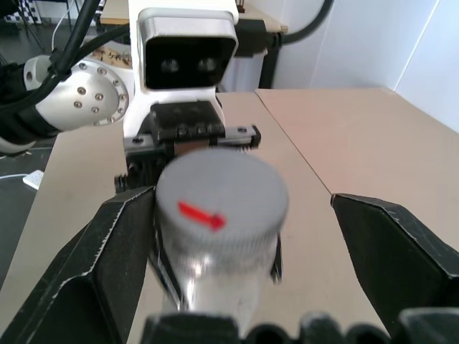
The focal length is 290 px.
the grey lid grasp width (inches):
1.7
depth reading for the grey lid (inches):
4.0
